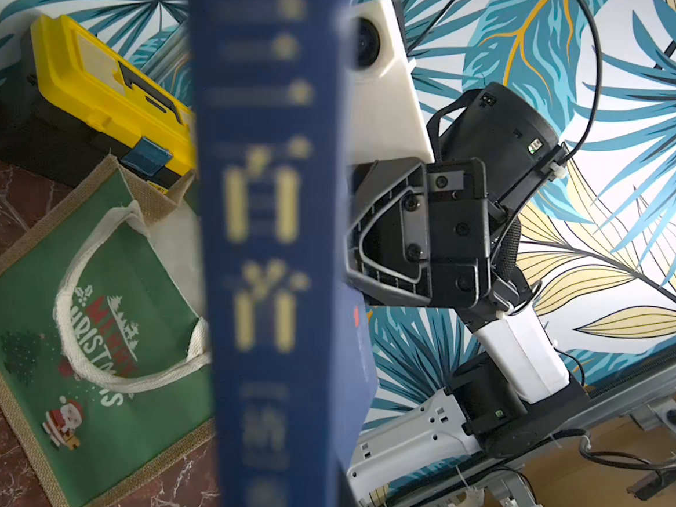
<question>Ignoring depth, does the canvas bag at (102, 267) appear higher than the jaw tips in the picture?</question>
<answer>Yes.</answer>
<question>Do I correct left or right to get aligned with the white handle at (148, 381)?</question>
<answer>Left!</answer>
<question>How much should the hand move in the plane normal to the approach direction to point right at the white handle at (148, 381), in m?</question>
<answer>It's 0.12 meters to the left and 0.18 meters down in the gripper's frame.</answer>
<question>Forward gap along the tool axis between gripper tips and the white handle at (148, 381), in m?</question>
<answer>Close to 0.19 meters.</answer>
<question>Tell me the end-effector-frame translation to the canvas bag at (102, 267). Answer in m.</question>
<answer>The fingertips will meet the canvas bag at (102, 267) after a gripper-frame move of 0.18 meters to the left, 0.11 meters down and 0.25 meters forward.</answer>
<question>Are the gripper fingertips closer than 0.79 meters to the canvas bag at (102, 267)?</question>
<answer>yes</answer>
